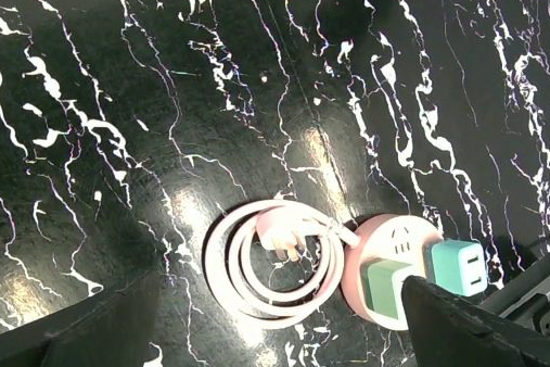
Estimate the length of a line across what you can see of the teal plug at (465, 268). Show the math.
True span ~ 4.1 cm
Opposite edges: (432, 268), (485, 268)
Apparent span = 485 - 432 = 53 px
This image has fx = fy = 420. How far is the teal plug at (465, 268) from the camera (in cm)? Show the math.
Depth = focal length * true span / apparent span = 420 * 4.1 / 53 = 32.5 cm
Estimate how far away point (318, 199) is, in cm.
36.0
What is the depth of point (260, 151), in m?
0.338
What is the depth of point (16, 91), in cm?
27.1
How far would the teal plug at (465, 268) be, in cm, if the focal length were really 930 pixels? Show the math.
Depth = focal length * true span / apparent span = 930 * 4.1 / 53 = 71.9 cm
